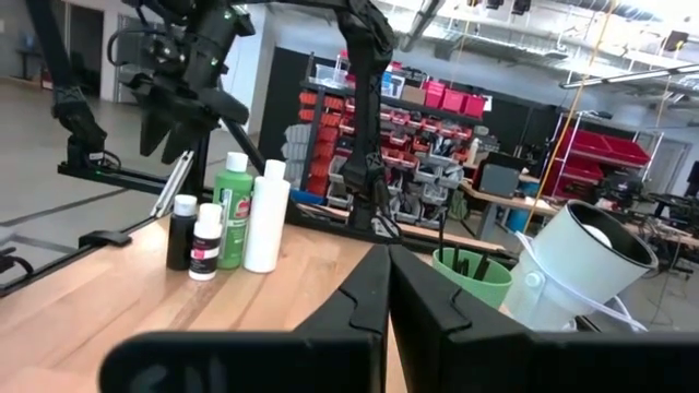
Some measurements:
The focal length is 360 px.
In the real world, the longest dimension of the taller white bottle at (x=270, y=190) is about 0.164 meters.
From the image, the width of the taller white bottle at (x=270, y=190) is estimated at 0.047 meters.
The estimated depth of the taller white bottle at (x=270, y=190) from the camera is 0.486 meters.
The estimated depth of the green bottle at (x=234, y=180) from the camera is 0.473 meters.
